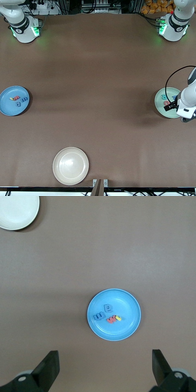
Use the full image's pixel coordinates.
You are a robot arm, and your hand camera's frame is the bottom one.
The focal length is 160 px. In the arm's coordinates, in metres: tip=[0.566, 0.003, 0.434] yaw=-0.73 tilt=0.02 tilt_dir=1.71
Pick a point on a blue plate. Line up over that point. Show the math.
Blue plate: at (128, 306)
Spot straight below the gripper: (114, 298)
Offset right in the image ~ 0.050 m
Offset up in the image ~ -0.030 m
Image right, in the arm's axes = (cos(yaw), sin(yaw)) = (cos(-0.73), sin(-0.73)) = (0.745, -0.667)
Image up, in the arm's axes = (-sin(yaw), cos(yaw)) = (0.667, 0.745)
Move = offset right * image right + offset up * image up = 0.050 * (0.745, -0.667) + (-0.030) * (0.667, 0.745) = (0.017, -0.056) m
New position = tip + move = (0.566, 0.003) + (0.017, -0.056) = (0.583, -0.053) m
Length of the move = sqrt(0.017**2 + (-0.056)**2) = 0.059 m
Lined up before moving (within 0.02 m)? 0.059 >= 0.02, so no
